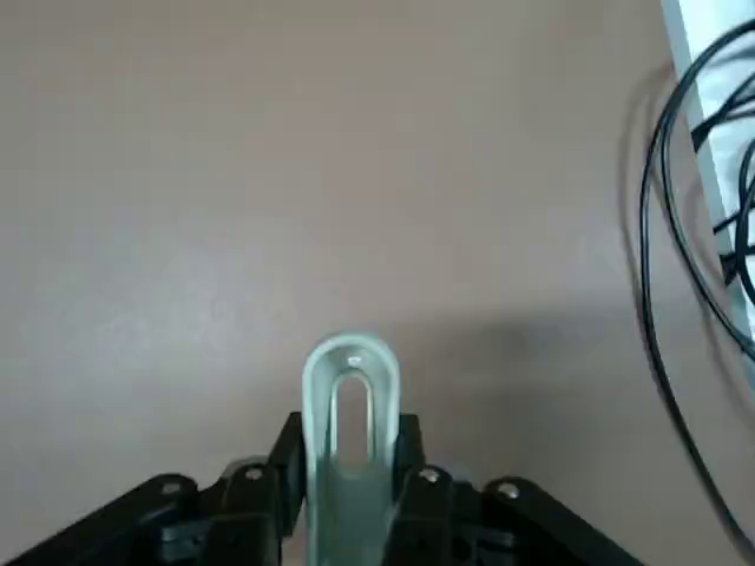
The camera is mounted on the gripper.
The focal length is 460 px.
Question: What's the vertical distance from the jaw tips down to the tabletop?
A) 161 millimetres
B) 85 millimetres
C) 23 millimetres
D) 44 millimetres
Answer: A

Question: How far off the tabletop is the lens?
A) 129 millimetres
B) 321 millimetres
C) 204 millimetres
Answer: B

